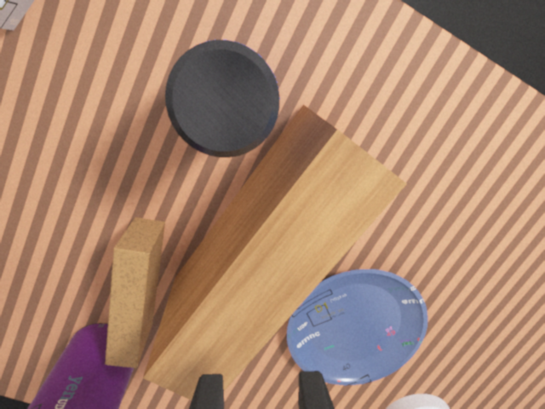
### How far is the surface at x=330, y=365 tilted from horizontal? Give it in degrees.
25

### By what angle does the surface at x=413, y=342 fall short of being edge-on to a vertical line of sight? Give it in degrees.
56

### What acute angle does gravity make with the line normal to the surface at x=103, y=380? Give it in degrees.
90

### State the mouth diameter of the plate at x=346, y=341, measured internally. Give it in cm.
13.5

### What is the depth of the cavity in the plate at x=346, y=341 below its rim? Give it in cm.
1.1

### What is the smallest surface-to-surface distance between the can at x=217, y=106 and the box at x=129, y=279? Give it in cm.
10.6

